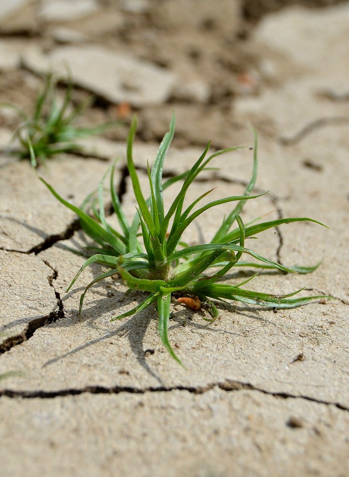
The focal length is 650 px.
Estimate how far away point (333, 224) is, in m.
0.251
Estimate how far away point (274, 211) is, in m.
0.257
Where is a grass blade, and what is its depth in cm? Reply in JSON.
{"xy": [165, 324], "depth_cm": 18.2}
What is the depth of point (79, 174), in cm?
26.8
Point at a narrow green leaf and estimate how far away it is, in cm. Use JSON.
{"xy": [241, 201], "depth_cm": 22.4}
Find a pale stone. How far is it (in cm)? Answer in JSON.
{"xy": [108, 73], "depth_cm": 33.7}
